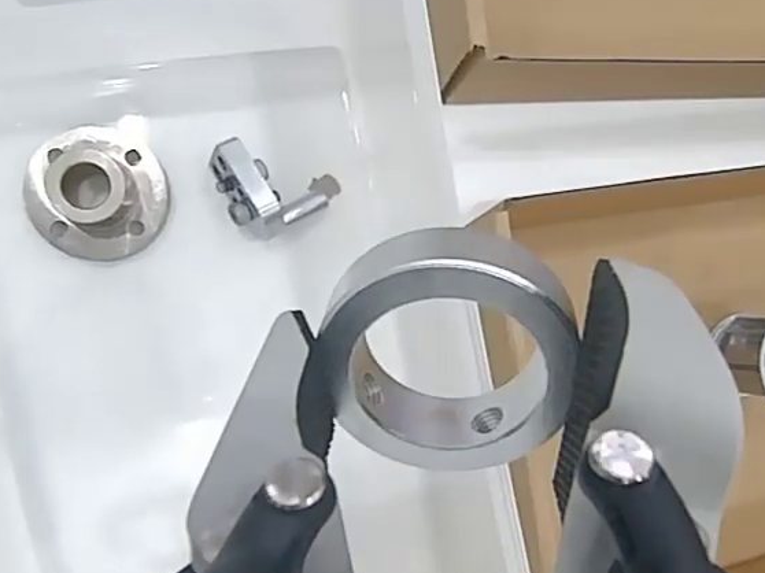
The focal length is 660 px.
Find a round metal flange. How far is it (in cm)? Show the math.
Position in the image: (92, 188)
Edges: (96, 126), (96, 259)
Apparent span = 259 - 126 = 133 px
Real span ≈ 5.8 cm
Depth = focal length * real span / apparent span = 660 * 5.8 / 133 = 28.8 cm
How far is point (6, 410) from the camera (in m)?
0.271
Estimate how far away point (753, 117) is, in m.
0.376
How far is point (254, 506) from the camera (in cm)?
8.5
